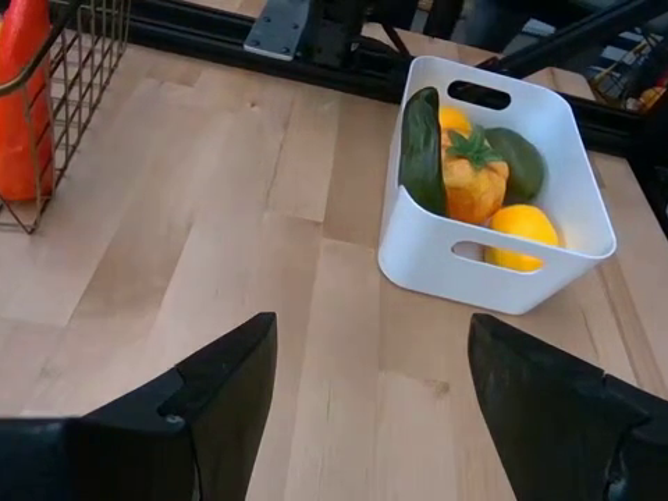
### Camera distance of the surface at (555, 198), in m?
0.358 m.

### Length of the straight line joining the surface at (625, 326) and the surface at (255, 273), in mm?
287 mm.

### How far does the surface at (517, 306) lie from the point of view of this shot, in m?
0.314 m.

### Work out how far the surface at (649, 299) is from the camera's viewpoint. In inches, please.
14.8 in.

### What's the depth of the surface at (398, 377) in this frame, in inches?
11.1 in.

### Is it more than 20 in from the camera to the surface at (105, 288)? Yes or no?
No.

